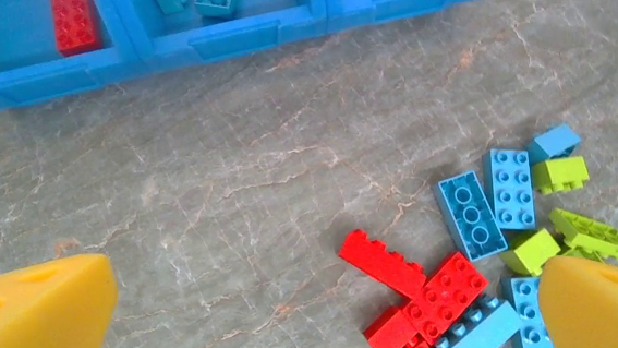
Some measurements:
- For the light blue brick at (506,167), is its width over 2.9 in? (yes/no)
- no
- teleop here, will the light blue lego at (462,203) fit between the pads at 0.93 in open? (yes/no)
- no
